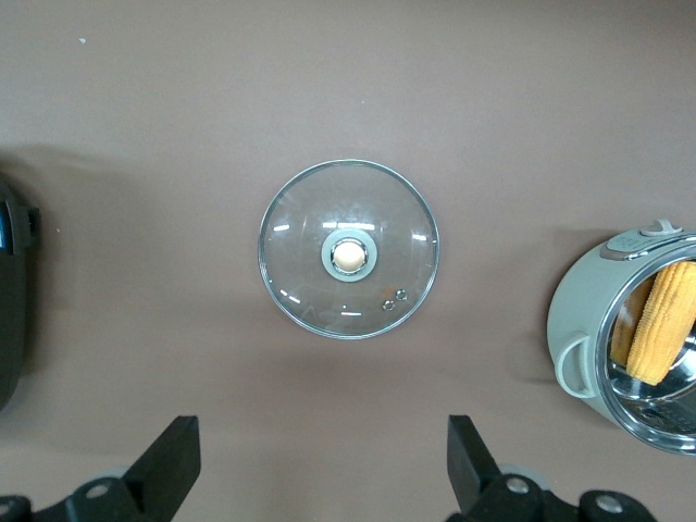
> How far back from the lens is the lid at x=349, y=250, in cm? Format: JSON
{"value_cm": 52.1}
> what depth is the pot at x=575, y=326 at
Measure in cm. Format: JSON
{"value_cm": 49.3}
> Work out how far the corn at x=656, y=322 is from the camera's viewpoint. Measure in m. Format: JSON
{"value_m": 0.528}
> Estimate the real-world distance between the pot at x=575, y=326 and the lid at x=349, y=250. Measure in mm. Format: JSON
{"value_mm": 283}
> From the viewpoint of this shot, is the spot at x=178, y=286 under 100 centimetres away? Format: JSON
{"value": true}
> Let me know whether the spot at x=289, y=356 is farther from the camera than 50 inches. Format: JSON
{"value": false}
